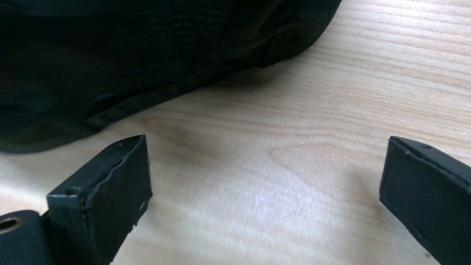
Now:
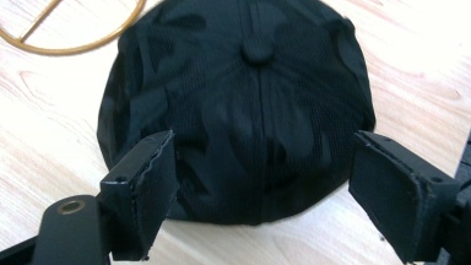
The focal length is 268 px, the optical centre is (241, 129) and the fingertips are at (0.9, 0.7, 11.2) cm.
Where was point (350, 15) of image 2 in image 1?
out of view
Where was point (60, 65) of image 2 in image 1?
out of view
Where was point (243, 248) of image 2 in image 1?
[243, 196]
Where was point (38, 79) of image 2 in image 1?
out of view
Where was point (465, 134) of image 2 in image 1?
out of view
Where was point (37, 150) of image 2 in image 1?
out of view
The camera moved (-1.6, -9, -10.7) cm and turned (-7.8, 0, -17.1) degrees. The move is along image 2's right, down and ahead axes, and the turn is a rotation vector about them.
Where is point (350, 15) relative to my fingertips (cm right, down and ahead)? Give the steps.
Same point in image 1: out of view, so can't triangulate
Depth by eye ≈ 29.9 cm
Right of the camera ≈ 12.3 cm
Down from the camera ≈ -12.9 cm
From the fingertips = (right, down, depth) − fingertips = (12.3, -12.9, 29.9) − (0.9, 0.7, 11.2) = (11.4, -13.6, 18.7) cm
Between the fingers? no
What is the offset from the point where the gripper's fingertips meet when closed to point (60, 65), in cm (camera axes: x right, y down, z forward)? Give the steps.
Same point in image 1: out of view, so can't triangulate
Depth by eye ≈ 25.8 cm
Right of the camera ≈ -17.6 cm
Down from the camera ≈ -6.3 cm
From the fingertips = (right, down, depth) − fingertips = (-17.6, -6.3, 25.8) − (0.9, 0.7, 11.2) = (-18.5, -7.0, 14.6) cm
Between the fingers? no
